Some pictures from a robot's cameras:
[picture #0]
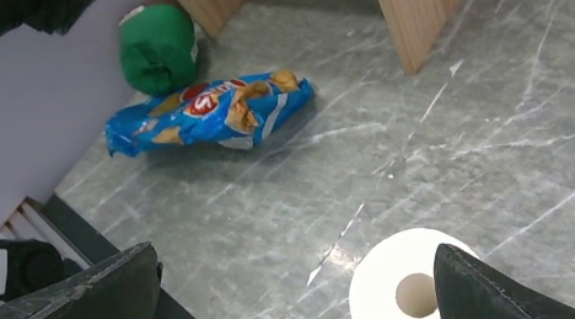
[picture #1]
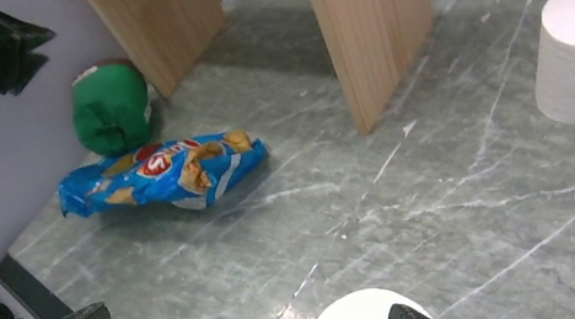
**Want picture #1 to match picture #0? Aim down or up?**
Down

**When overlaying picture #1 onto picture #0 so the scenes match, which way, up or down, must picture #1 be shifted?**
Up

